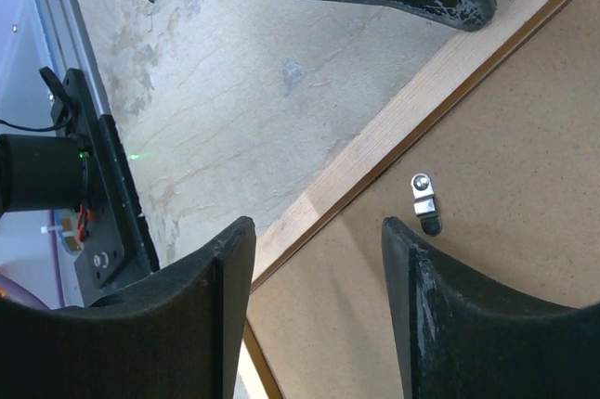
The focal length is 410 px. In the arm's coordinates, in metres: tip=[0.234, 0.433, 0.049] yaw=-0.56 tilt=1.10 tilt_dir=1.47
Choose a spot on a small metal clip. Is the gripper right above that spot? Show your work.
Small metal clip: at (424, 202)
Spot straight below the gripper: (358, 220)
Gap right in the image ≈ 0.032 m
Gap up in the image ≈ 0.008 m
Image right, in the arm's axes = (cos(yaw), sin(yaw)) = (cos(-0.56), sin(-0.56)) = (0.847, -0.531)
Image up, in the arm's axes = (-sin(yaw), cos(yaw)) = (0.531, 0.847)
Move = gap right × image right + gap up × image up = 0.032 × (0.847, -0.531) + 0.008 × (0.531, 0.847) = (0.031, -0.010) m
Target = tip + move = (0.234, 0.433) + (0.031, -0.010) = (0.265, 0.423) m
Length of the move = √(0.031² + (-0.010)²) = 0.033 m
Lined up (within 0.02 m)? 0.033 ≥ 0.02, so no
